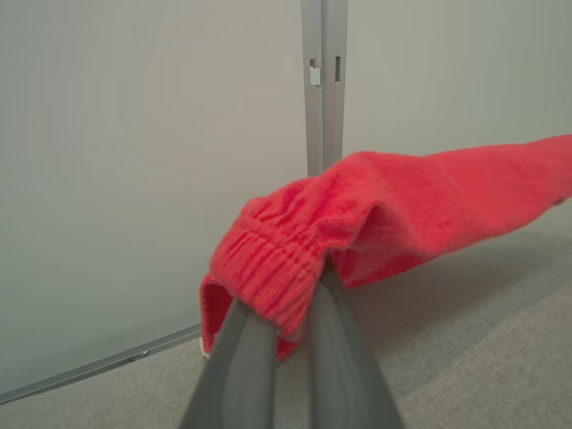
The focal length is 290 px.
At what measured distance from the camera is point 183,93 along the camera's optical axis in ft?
1.19

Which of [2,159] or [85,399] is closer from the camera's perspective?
[85,399]

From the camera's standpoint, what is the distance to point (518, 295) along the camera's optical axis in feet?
0.69

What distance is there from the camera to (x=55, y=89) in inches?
12.23

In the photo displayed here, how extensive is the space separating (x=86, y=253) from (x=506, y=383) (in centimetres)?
48.5

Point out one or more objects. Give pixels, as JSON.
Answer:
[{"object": "garment", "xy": [438, 190]}]

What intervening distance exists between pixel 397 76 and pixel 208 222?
393 millimetres

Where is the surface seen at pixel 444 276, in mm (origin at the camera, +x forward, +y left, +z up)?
(239, -129, -50)

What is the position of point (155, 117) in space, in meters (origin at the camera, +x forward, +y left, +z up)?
(0.364, 0.168, 0.124)

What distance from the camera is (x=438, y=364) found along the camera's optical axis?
0.17 metres

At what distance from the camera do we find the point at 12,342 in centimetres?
43.2

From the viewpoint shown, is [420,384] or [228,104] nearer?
[420,384]

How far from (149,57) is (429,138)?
50.0cm

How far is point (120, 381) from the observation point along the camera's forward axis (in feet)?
0.58

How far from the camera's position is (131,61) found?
0.33 metres

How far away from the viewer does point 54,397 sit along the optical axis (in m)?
0.17

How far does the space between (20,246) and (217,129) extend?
30.8cm
